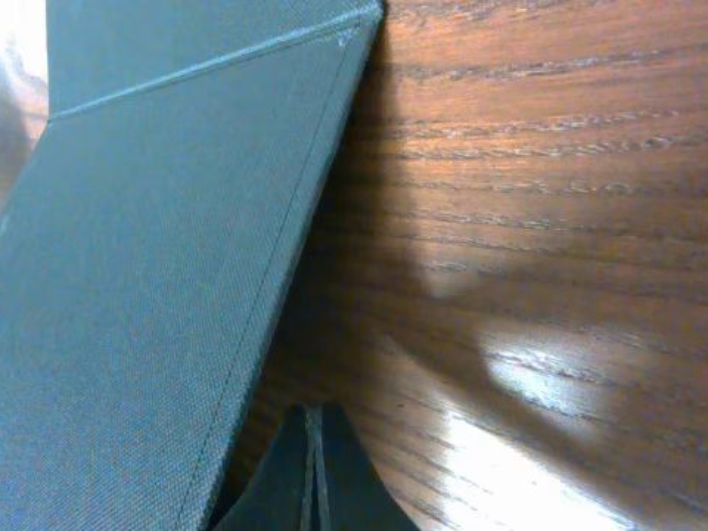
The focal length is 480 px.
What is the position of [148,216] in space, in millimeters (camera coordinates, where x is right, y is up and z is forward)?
(-57, 14, 127)

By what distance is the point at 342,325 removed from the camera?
0.401 ft

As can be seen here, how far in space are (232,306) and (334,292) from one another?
0.04m

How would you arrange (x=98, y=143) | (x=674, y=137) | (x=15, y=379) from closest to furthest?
(x=674, y=137), (x=15, y=379), (x=98, y=143)

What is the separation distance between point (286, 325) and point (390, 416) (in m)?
0.04

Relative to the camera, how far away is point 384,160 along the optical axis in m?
0.11

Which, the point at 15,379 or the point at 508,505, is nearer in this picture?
the point at 508,505

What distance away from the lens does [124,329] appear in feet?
0.37

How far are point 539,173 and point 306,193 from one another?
44 millimetres

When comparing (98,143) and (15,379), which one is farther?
(98,143)

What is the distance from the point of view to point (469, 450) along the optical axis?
10.4cm

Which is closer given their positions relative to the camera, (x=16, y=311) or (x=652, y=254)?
(x=652, y=254)

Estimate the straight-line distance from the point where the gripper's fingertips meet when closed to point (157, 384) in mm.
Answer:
34

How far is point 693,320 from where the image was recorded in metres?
0.08

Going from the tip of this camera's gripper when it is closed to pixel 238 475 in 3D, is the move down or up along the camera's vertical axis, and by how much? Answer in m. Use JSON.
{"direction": "down", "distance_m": 0.034}

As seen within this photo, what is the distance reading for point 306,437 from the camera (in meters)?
0.08

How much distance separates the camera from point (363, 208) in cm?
11.6

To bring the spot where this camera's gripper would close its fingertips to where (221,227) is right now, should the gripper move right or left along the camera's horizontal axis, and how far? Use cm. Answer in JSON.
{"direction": "left", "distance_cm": 2.1}

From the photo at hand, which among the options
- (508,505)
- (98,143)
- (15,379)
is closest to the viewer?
(508,505)

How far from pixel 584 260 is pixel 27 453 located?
13.5cm

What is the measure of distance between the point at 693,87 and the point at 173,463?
0.349 feet

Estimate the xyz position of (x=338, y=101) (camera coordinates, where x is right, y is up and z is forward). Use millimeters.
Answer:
(-4, 36, 104)

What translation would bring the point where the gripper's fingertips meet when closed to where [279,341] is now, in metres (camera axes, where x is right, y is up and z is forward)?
(-0.012, 0.013, 0.042)

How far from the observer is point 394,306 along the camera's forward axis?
4.43 inches

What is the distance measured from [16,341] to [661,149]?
175 mm

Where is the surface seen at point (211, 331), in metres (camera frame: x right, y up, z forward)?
(-0.029, -0.013, 0.095)

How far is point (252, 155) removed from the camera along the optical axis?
11.1cm
